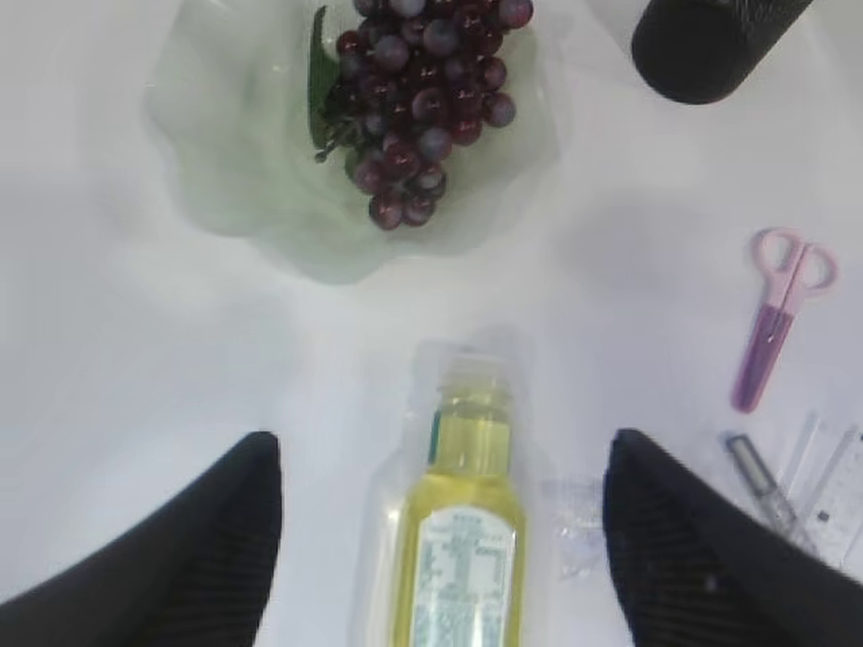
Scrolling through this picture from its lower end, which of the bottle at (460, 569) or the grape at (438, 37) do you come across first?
The bottle
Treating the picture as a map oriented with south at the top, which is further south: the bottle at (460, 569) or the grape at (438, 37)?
The grape
